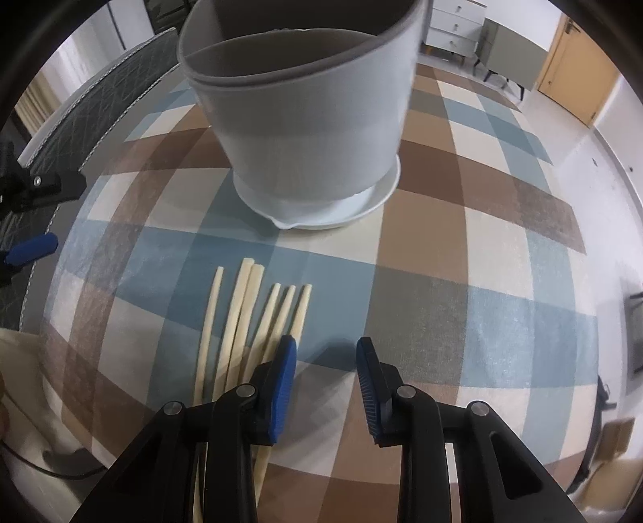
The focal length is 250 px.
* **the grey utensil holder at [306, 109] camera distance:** 7 centimetres
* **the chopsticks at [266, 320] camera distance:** 14 centimetres
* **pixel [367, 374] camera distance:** 9 centimetres
